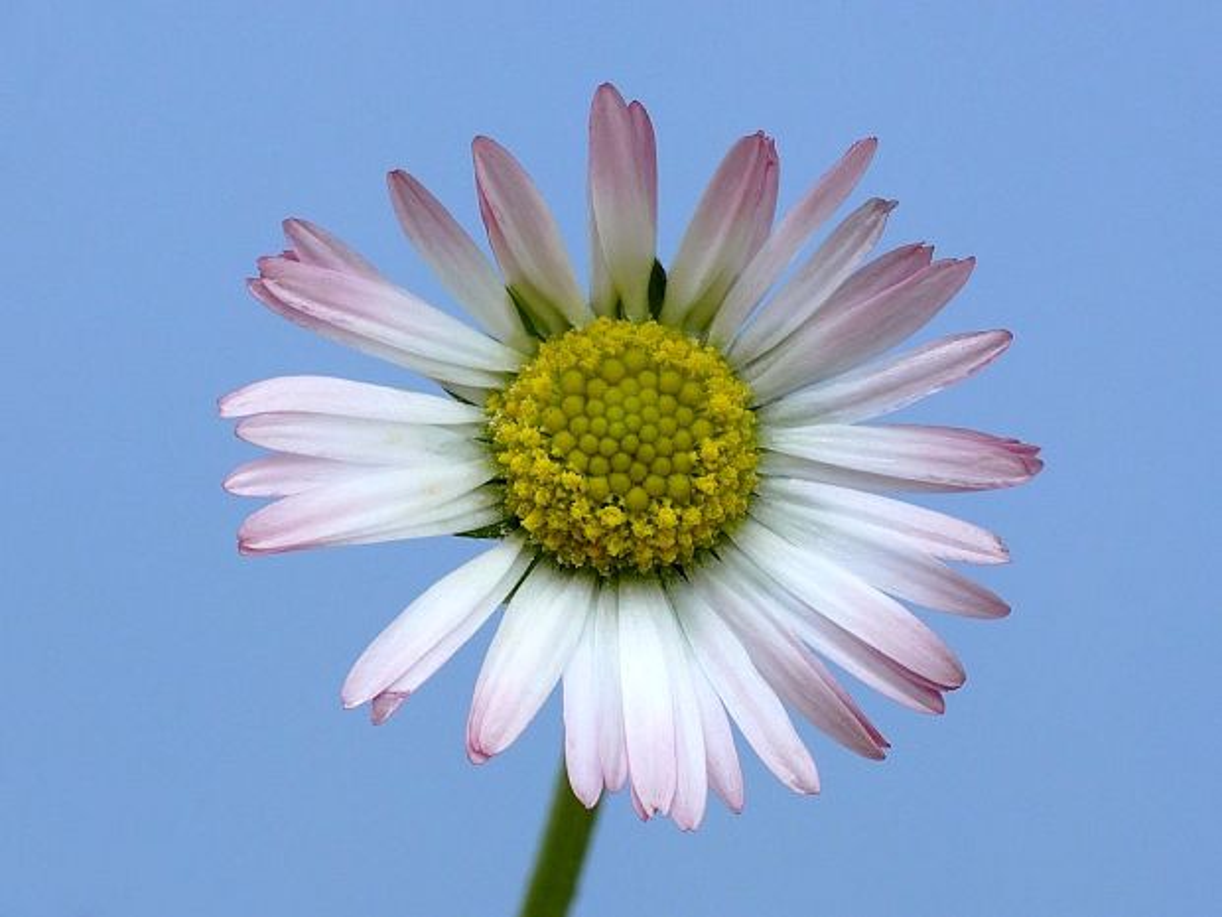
[request] the depth at the white petal near x=913, y=454, in m? Roughly is fine.
[reply] Looks like 0.08 m.
[request] At what distance from the camera does the white ray petal near x=345, y=401 appear, in m? Roughly is fine.
[reply] It's about 0.08 m away.
[request] What depth does the camera see the daisy flower near x=641, y=464 at, in m? Roughly is fine.
[reply] 0.09 m or so.
